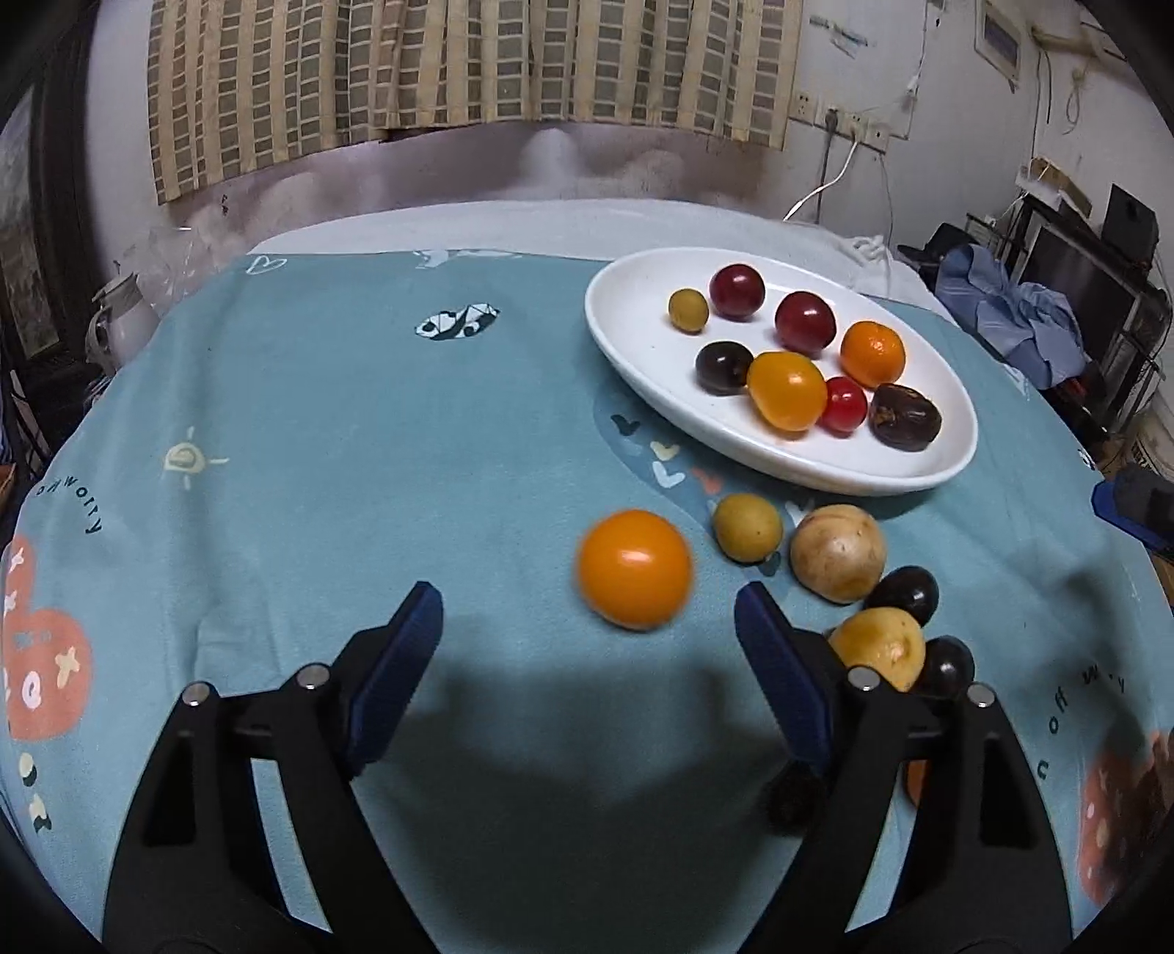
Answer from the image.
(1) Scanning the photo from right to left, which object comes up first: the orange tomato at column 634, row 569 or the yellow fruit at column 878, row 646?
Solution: The yellow fruit
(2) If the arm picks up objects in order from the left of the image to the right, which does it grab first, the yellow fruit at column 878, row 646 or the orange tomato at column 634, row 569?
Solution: The orange tomato
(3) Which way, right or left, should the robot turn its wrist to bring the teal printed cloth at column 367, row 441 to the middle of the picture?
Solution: Left
